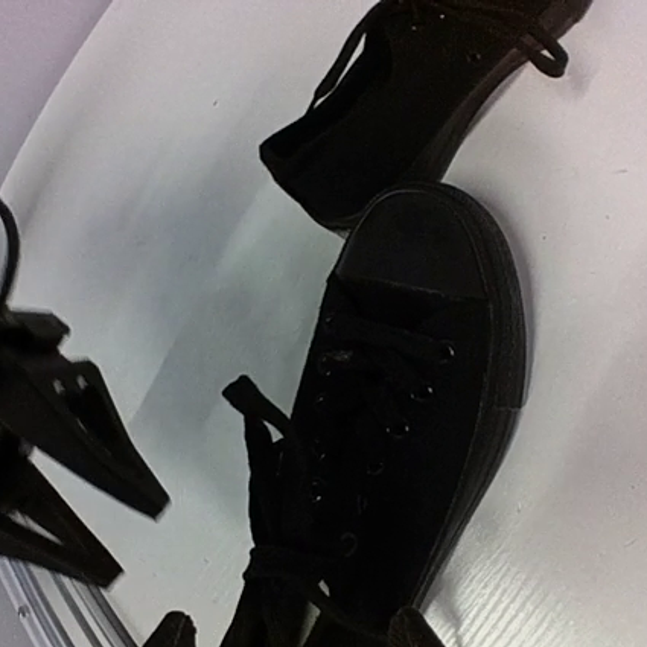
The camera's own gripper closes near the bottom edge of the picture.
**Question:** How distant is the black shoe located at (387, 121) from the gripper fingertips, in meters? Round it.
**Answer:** 0.19 m.

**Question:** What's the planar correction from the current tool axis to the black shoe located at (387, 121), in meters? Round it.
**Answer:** Right 0.04 m, then up 0.09 m.

